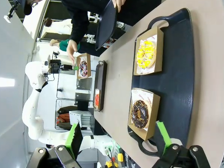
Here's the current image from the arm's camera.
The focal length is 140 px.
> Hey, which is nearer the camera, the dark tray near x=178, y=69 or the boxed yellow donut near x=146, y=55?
the dark tray
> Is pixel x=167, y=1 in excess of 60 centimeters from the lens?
no
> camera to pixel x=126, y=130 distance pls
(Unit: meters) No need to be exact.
0.58 meters
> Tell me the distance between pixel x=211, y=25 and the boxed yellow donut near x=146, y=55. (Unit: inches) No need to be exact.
9 inches
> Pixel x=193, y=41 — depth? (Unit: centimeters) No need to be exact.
27 centimeters
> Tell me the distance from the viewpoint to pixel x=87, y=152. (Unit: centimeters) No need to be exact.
414 centimeters
